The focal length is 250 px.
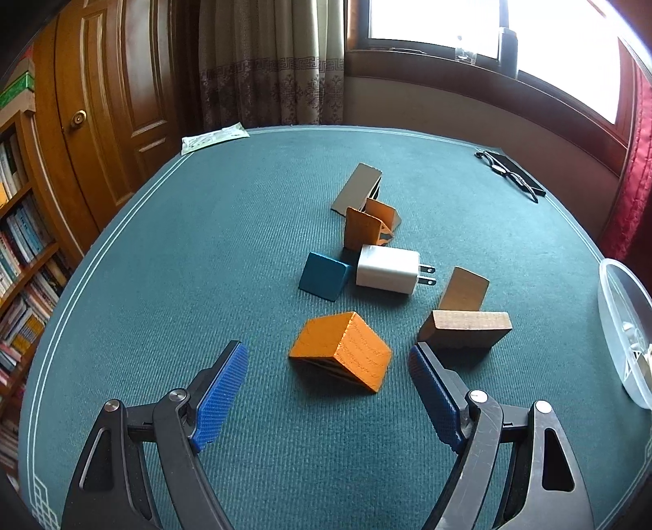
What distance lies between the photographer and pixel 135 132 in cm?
68.6

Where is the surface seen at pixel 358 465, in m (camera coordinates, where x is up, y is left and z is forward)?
(-0.098, -0.017, 0.101)

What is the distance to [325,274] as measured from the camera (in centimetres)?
17.3

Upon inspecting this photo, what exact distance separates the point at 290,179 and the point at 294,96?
68.4 cm

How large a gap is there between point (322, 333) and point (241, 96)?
99.0 centimetres

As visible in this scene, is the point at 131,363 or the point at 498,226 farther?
the point at 498,226

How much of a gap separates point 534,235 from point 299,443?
341 millimetres

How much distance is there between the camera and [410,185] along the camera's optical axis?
292 millimetres

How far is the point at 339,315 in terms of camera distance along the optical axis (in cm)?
13.7

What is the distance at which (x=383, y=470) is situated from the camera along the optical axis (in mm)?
98

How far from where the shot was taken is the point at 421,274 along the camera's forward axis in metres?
0.19

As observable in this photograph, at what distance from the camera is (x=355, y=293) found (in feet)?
0.58

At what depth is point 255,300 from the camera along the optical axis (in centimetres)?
17.2

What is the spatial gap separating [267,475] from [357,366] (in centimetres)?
7.8

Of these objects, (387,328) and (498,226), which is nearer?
(387,328)

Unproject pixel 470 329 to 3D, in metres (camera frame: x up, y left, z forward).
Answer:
(-0.031, -0.084, 0.126)

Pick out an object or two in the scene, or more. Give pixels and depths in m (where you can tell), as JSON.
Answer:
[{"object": "white charger", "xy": [387, 269], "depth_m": 0.165}, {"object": "paper packet", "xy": [214, 137], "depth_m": 0.435}, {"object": "brown wooden block", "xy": [465, 326], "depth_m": 0.127}, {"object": "blue block", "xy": [324, 275], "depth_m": 0.173}, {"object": "orange wedge block", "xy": [340, 351], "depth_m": 0.119}, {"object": "bookshelf", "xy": [20, 245]}]
